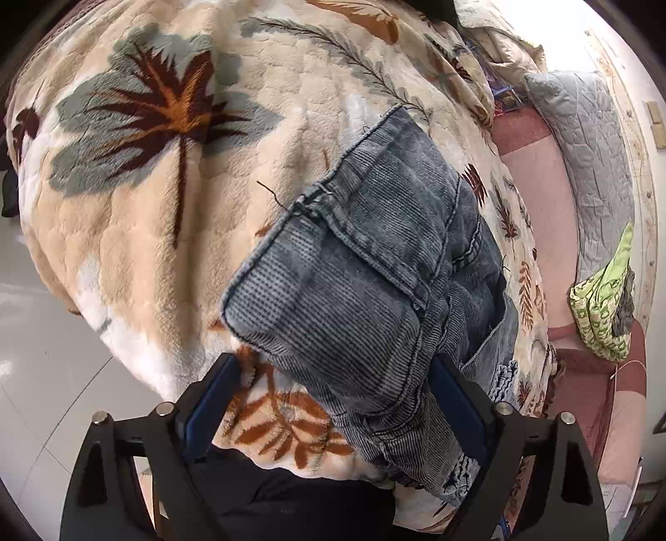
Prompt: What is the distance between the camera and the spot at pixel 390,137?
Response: It's roughly 121 mm from the lens.

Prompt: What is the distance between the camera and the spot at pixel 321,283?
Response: It's roughly 73 mm from the lens.

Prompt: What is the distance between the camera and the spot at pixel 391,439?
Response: It's roughly 97 mm from the lens.

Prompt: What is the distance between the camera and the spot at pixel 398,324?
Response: It's roughly 87 mm from the lens.

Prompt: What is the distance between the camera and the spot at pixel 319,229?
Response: It's roughly 79 mm from the lens.

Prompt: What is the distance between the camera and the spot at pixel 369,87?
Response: It's roughly 173 mm from the lens.

